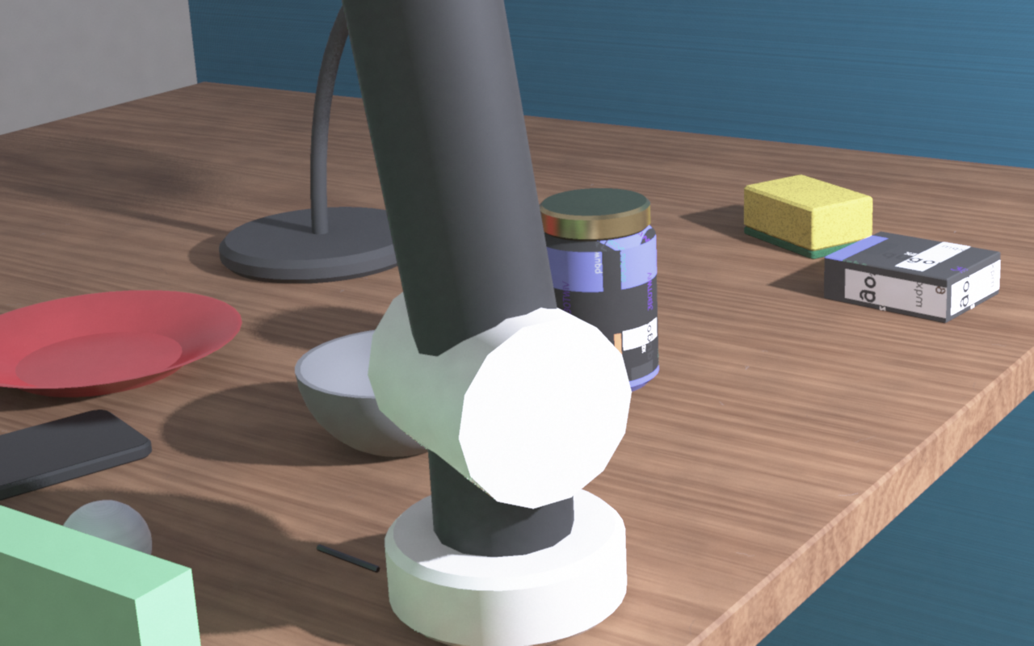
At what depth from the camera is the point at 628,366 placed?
3.265ft

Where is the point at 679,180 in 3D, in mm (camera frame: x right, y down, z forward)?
(139, -122, 1464)

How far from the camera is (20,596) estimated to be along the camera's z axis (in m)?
0.47

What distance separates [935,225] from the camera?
1300 millimetres

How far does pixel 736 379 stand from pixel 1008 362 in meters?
0.16

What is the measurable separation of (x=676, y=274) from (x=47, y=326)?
1.424 feet

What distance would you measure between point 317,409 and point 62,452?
5.80 inches

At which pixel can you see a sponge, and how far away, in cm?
(806,216), 122.9 cm

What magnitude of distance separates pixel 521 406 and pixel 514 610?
8.9 centimetres

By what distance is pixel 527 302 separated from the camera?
2.319 ft

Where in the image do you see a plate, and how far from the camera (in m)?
(109, 340), 1.130 m

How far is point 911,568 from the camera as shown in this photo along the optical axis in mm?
1630

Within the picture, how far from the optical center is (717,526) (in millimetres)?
836

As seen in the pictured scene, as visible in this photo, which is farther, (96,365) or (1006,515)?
(1006,515)

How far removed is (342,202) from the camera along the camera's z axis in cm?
145.1

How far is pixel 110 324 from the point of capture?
3.777 ft

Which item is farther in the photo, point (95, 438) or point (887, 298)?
point (887, 298)

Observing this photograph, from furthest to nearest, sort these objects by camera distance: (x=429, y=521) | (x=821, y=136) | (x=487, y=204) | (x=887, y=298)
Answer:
(x=821, y=136), (x=887, y=298), (x=429, y=521), (x=487, y=204)

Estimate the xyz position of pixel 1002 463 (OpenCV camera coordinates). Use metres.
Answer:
(0.436, 0.127, 1.541)
